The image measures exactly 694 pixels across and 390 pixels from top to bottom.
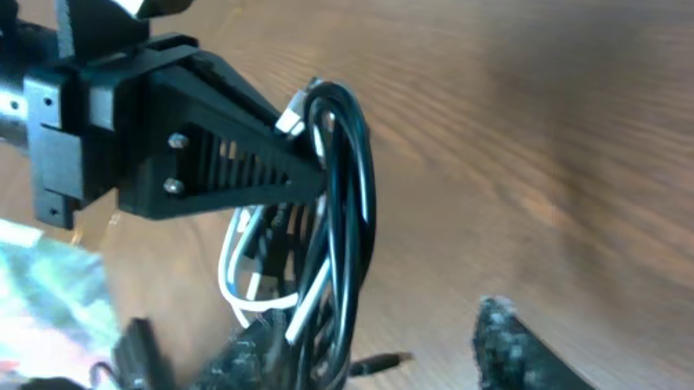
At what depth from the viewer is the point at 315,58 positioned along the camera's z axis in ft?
2.06

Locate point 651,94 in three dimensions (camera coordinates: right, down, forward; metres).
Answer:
(0.210, -0.069, 0.295)

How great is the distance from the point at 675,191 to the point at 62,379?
54.9cm

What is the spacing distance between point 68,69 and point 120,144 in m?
0.03

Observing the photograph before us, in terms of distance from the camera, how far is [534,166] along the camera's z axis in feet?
1.10

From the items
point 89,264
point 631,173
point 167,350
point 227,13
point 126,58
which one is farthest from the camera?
point 89,264

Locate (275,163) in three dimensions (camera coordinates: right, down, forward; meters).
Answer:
(-0.029, -0.013, 0.188)

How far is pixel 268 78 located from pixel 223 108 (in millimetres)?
551

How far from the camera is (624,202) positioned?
0.927ft

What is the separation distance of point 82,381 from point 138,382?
0.62 meters

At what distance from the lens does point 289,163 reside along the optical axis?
0.619 feet

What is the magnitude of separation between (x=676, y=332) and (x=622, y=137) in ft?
0.43

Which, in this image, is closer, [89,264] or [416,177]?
[416,177]

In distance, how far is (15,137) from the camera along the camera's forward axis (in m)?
0.19

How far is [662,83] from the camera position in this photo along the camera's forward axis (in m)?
0.29

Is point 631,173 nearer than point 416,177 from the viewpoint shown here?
Yes

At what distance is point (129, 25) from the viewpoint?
19.9 cm

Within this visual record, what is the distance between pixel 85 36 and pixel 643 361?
0.32m

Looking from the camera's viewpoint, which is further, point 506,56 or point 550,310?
point 506,56

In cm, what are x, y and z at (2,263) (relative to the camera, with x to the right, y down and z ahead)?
(-67.3, 13.3, 90.8)

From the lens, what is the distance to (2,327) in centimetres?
94.3

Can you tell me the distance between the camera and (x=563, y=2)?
0.38 metres

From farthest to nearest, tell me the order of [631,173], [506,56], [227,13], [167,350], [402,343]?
1. [227,13]
2. [167,350]
3. [506,56]
4. [402,343]
5. [631,173]
